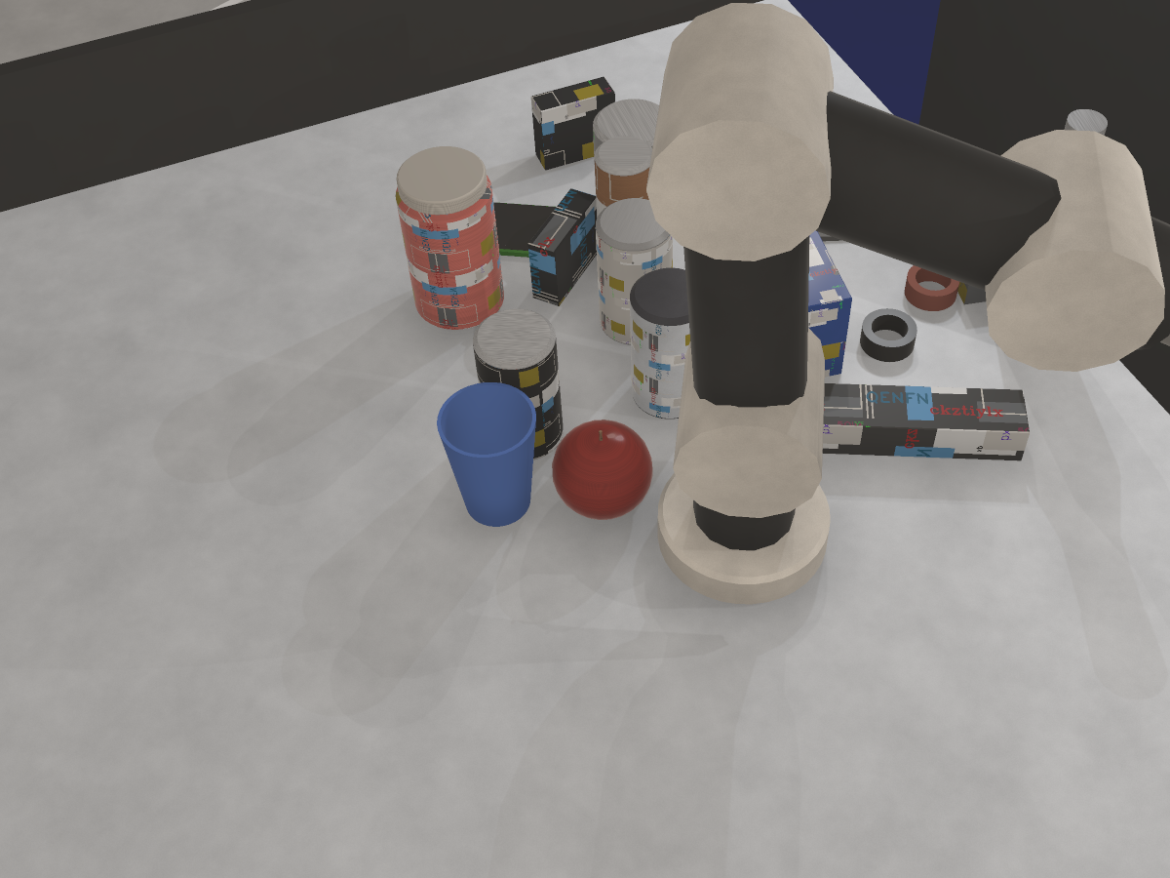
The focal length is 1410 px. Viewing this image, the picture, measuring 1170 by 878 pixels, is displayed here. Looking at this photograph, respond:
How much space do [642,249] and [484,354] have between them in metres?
0.174

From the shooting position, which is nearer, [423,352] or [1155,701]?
[1155,701]

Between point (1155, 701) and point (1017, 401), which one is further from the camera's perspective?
point (1017, 401)

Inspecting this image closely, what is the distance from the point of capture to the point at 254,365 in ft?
4.178

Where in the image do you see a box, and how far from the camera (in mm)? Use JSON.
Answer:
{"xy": [564, 247], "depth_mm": 1269}

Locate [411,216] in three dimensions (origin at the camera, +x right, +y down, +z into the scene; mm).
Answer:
(-146, -189, 1193)

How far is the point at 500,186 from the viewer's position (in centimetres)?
142.0

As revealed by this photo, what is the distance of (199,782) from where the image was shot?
39.73 inches

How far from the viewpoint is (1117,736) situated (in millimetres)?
1004

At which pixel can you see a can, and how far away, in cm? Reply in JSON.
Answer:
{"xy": [626, 259], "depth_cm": 118.7}

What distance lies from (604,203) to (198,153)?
528mm

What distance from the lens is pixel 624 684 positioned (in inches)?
41.22

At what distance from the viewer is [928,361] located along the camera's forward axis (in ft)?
4.079

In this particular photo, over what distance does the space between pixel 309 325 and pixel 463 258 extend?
17.9cm

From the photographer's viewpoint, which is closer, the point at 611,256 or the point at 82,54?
the point at 611,256

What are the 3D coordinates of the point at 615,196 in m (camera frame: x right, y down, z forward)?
(0.027, -0.214, 1.242)

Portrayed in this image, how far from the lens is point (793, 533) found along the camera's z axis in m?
1.086

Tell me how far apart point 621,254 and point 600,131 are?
0.171 metres

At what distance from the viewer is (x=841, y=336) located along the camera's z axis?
3.935 feet
